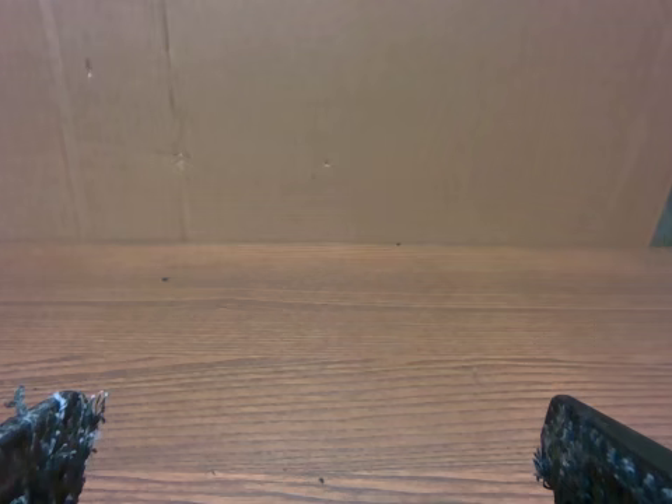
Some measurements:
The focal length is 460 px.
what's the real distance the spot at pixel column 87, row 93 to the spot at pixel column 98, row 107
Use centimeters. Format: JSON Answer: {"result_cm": 2.0}
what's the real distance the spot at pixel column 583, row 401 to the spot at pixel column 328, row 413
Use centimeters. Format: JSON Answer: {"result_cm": 20.1}
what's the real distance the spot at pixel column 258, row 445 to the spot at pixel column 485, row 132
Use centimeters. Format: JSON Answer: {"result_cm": 46.3}
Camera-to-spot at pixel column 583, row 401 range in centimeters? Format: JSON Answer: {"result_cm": 36.0}
